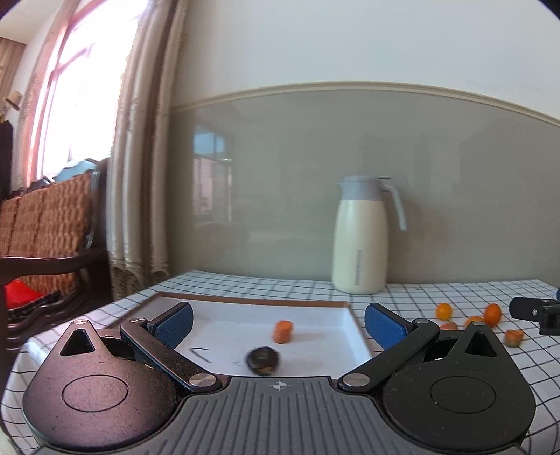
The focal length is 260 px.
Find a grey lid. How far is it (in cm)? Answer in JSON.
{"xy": [360, 189], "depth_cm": 56.5}
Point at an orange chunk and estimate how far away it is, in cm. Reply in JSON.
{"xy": [282, 331], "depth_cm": 36.2}
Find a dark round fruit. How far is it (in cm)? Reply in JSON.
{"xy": [263, 361], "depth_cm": 28.0}
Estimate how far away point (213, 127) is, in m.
0.754
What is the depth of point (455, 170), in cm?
59.5
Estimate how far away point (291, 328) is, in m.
0.366
